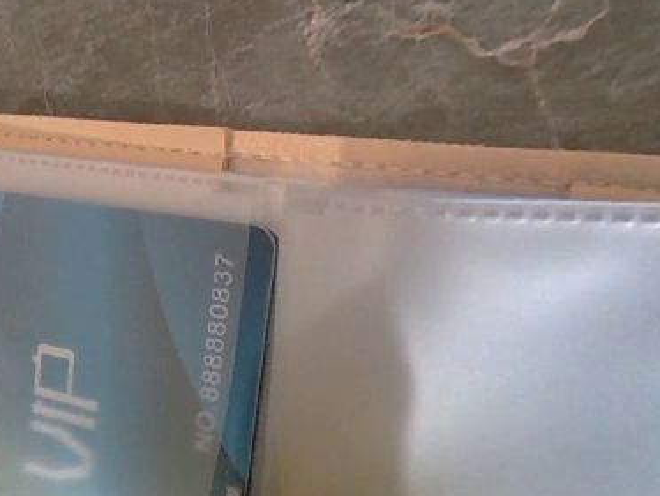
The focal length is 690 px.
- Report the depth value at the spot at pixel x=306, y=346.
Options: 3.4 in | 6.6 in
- 3.4 in
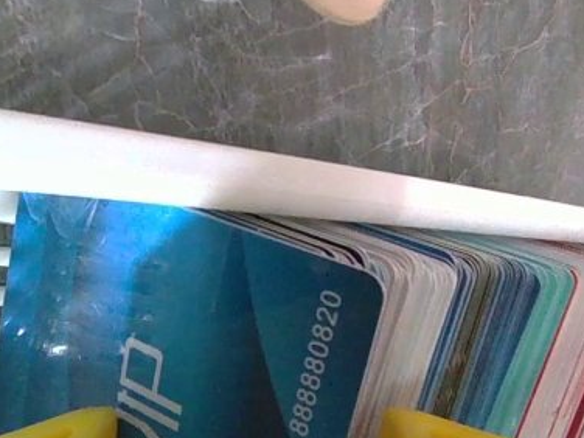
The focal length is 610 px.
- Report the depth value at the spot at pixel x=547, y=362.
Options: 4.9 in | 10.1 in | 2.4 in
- 4.9 in
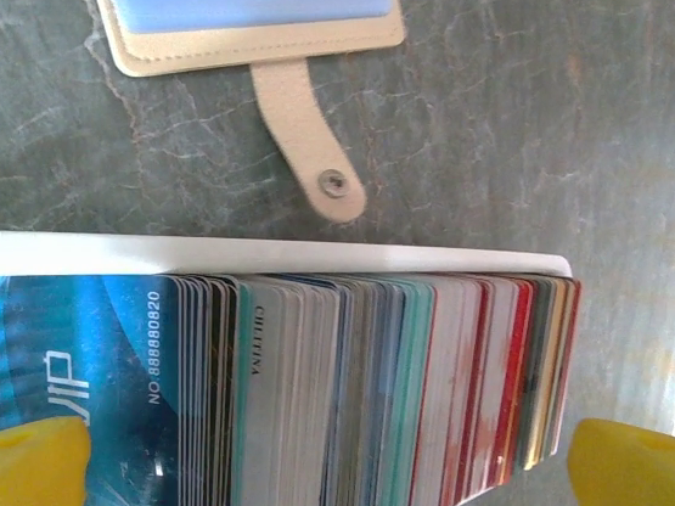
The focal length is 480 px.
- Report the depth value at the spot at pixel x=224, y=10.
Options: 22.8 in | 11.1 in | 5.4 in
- 5.4 in
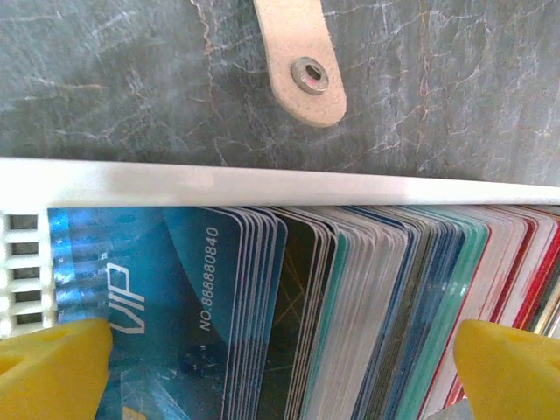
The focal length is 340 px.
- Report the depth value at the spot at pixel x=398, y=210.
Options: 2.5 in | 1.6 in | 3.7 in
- 3.7 in
